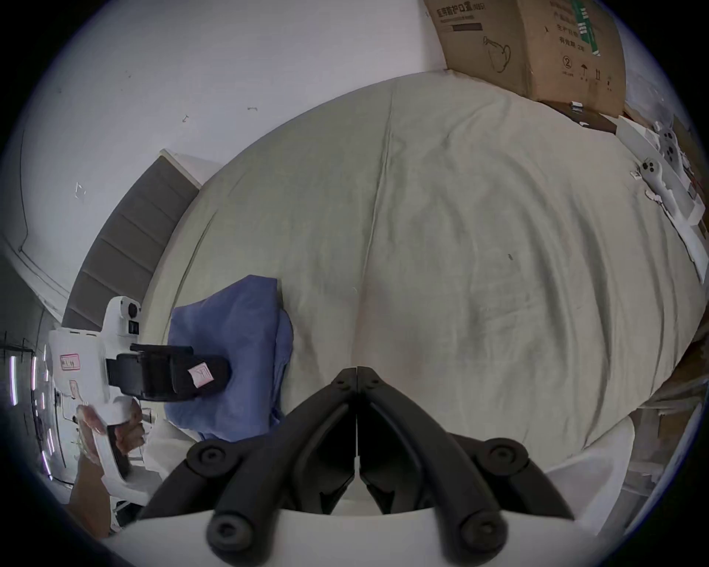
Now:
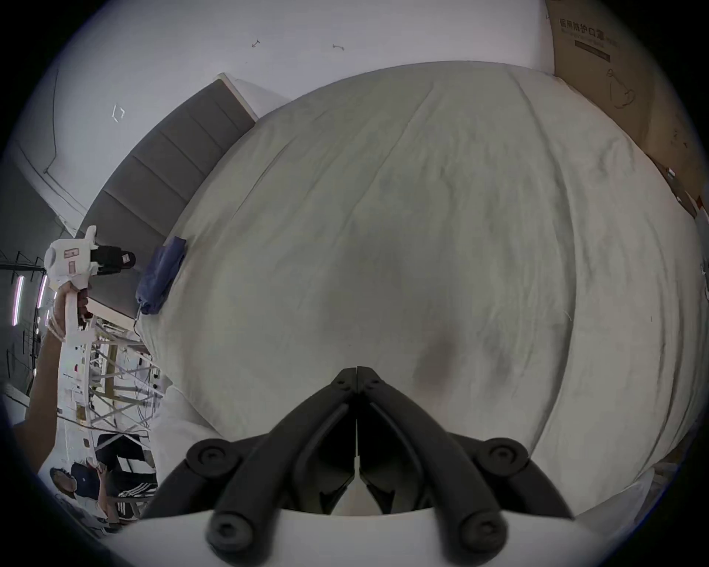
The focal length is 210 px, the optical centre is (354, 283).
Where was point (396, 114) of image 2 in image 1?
[280, 171]
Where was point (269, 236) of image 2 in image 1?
[201, 291]
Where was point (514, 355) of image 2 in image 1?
[316, 330]
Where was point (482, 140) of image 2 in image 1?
[328, 174]
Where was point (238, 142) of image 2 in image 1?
[186, 212]
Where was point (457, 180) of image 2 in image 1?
[298, 218]
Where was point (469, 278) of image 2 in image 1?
[291, 287]
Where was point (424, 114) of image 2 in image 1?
[297, 166]
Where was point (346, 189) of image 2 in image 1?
[239, 247]
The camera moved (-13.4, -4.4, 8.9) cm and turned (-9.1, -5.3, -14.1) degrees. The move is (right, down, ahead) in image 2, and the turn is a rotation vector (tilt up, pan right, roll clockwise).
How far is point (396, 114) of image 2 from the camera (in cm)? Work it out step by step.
Same point in image 1: (280, 171)
Lens distortion: too large to triangulate
Estimated depth ≈ 29.7 cm
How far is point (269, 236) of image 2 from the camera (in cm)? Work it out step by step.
Same point in image 1: (201, 291)
Lens distortion: too large to triangulate
Estimated depth ≈ 26.1 cm
